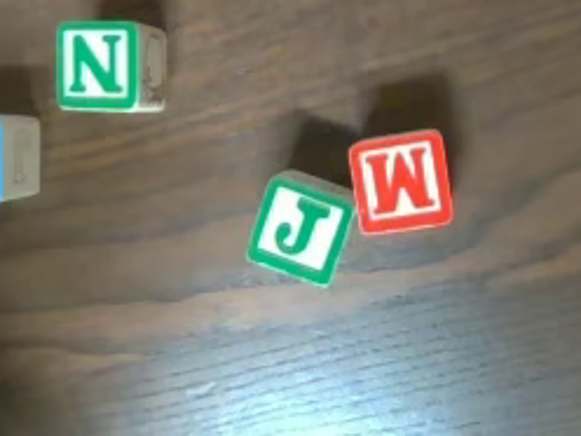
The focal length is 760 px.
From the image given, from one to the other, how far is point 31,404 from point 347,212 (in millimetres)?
163

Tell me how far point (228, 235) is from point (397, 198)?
2.90 inches

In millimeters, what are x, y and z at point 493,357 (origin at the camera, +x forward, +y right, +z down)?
(279, 74, 51)

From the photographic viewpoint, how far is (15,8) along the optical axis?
29.2cm

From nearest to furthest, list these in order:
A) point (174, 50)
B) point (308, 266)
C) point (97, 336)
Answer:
point (308, 266) < point (174, 50) < point (97, 336)

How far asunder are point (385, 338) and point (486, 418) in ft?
0.16

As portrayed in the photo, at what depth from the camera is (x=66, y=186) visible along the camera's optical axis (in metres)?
0.30

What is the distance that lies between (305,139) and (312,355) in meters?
0.08

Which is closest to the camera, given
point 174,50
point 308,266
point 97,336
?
point 308,266

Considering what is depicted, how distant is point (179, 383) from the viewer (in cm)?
30.2

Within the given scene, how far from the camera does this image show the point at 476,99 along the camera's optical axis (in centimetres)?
26.7

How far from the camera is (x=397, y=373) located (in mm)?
286

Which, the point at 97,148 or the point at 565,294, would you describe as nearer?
the point at 565,294

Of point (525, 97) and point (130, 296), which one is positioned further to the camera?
point (130, 296)

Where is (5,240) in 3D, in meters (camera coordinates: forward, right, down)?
(0.306, -0.115, 0.009)

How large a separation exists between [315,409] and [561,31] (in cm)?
16.4

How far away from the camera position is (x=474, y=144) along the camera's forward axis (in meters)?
0.27

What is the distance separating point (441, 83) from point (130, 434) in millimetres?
185

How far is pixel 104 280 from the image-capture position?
30.1cm

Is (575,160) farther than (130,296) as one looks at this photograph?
No

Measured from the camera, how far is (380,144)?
9.67 inches

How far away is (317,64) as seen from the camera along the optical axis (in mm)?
275

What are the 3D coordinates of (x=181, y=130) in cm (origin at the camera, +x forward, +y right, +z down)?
(28.8, -4.1, -3.3)
